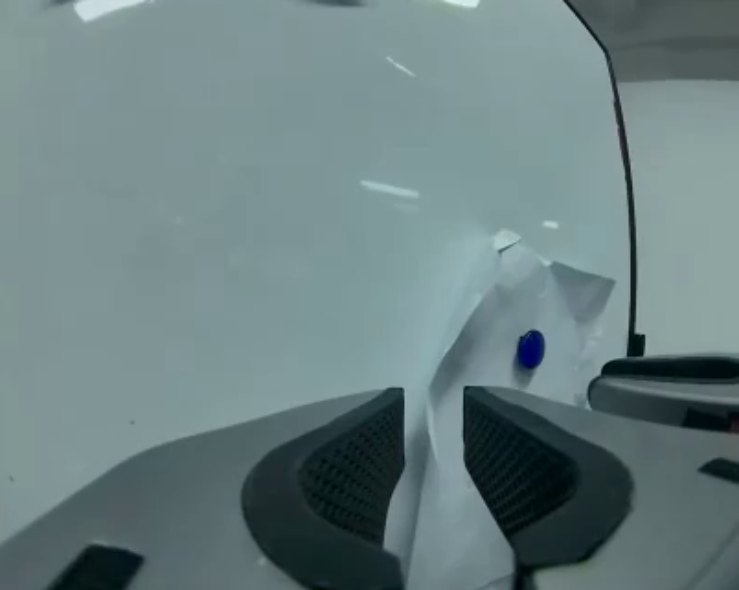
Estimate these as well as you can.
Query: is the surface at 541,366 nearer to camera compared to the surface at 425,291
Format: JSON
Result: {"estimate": false}
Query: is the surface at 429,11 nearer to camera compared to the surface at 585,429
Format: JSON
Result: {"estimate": false}
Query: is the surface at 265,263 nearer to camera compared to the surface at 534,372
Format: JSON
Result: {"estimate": true}
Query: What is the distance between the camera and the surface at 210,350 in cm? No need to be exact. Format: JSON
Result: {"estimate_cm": 11}
